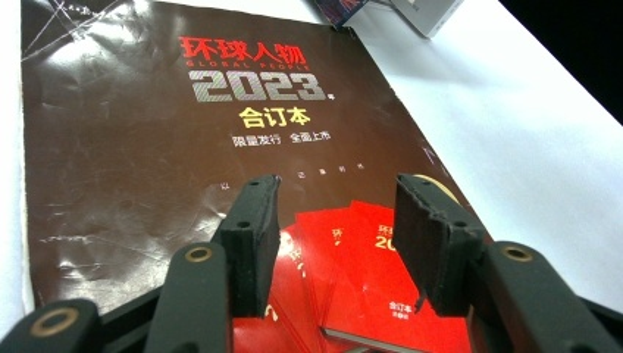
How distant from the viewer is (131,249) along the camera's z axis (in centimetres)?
11.2

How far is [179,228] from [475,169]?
0.199m

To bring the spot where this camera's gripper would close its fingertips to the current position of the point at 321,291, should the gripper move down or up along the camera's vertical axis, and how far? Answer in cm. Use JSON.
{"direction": "down", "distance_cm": 4.0}

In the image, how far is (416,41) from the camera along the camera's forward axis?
0.308 m

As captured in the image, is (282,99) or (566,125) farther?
(566,125)

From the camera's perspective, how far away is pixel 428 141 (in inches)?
8.72

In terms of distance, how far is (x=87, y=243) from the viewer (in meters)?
0.107

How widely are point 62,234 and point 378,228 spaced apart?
0.129 meters

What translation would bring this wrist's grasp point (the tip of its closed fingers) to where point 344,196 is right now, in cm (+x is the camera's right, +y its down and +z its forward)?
(0.8, 0.2, 5.0)

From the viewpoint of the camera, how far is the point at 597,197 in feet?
0.912

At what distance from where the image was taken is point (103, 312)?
9.8 cm

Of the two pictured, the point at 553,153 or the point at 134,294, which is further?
the point at 553,153

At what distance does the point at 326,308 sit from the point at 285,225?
3.8 centimetres

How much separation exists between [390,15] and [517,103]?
0.519 feet

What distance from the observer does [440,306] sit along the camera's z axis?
0.244 feet

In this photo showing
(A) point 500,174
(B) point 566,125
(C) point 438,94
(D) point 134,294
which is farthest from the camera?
(B) point 566,125

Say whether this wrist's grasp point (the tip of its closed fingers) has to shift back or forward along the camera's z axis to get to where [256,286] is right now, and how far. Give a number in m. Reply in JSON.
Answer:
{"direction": "back", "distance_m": 0.041}

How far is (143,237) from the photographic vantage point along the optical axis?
116mm

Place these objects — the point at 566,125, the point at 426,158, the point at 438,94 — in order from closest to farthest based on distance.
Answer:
1. the point at 426,158
2. the point at 438,94
3. the point at 566,125

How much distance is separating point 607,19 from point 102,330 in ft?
2.896

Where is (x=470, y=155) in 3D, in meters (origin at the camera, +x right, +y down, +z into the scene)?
(0.118, -0.016, 0.234)

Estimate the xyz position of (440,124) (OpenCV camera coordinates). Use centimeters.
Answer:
(9.8, -4.0, 24.2)

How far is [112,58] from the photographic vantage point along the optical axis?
15.3cm

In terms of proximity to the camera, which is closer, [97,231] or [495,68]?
[97,231]

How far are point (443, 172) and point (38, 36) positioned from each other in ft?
0.746

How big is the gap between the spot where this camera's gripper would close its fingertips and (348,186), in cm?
5.6

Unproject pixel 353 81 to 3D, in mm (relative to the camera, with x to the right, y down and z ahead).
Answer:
(30, -67, 224)
